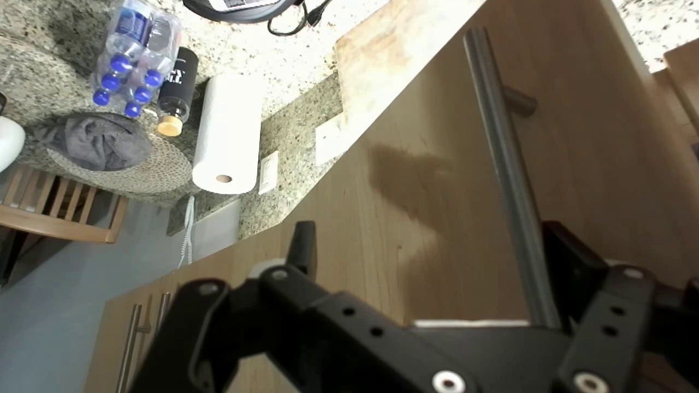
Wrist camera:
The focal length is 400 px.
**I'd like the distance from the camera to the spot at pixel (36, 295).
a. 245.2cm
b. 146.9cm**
a

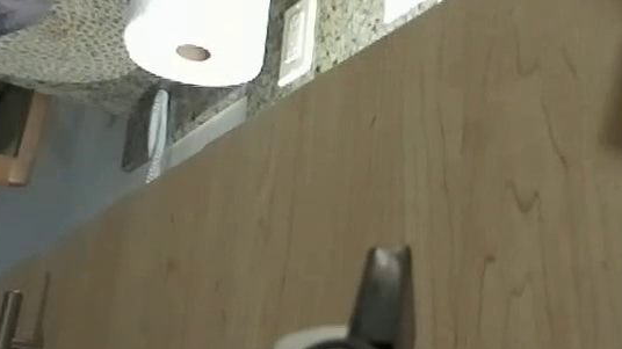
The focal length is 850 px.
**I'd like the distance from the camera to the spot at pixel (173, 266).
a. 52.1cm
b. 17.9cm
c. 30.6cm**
a

